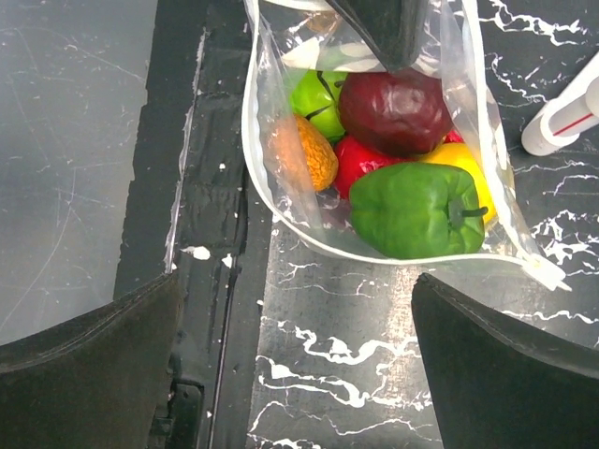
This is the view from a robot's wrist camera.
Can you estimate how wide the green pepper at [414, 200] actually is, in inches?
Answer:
2.4in
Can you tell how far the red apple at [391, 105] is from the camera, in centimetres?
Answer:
26.5cm
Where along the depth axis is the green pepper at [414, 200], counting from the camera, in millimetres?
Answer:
249mm
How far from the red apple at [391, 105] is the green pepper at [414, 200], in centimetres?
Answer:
6.7cm
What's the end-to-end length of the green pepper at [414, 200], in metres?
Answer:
0.093m
